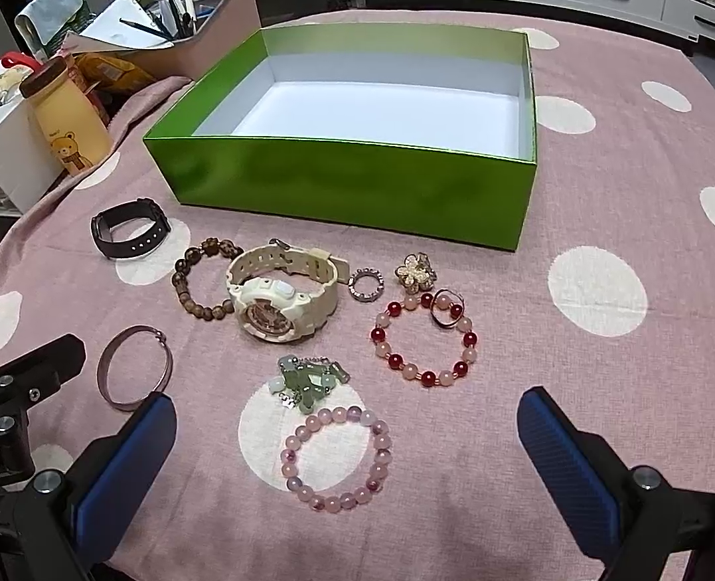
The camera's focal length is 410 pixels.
Input: The point at (453, 145) or the point at (500, 394), farther from camera? Use a full sentence.
Output: Seen from the camera, of the point at (453, 145) and the point at (500, 394) the further one is the point at (453, 145).
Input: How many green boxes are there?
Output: There is one green box.
Input: Determine the distance from the point at (500, 394) to the cream watch seen at (282, 297). I need it in centimetres. Use a full sentence.
Output: Between the point at (500, 394) and the cream watch seen at (282, 297), the distance is 12.8 cm.
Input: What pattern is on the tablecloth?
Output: The tablecloth has large white polka dots on a pink background.
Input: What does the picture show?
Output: A gripper reaches over a table where bracelets, rings, a cream watch and other small accessories lie in front of an open green box.
Input: Which lies at the greater depth: the empty green box seen at (342, 180) or the cream watch seen at (282, 297)? Use a full sentence.
Output: Between the empty green box seen at (342, 180) and the cream watch seen at (282, 297), the object deeper in the scene is the empty green box.
